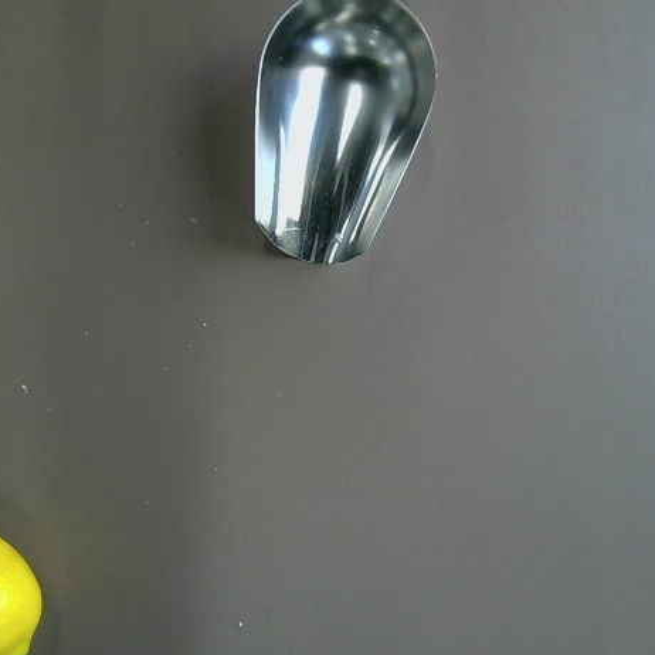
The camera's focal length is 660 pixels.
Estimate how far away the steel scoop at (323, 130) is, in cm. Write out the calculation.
Actual size ≈ 9.1 cm
Edge pixels: (257, 128), (420, 133)
Size in pixels = √((420 - 257)² + (133 - 128)²) = 163 px
Depth = focal length · actual size / size in pixels = 660 · 9.1 / 163 = 36.8 cm
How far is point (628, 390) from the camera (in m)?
0.399
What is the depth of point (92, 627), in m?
0.390
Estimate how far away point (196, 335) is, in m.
0.393
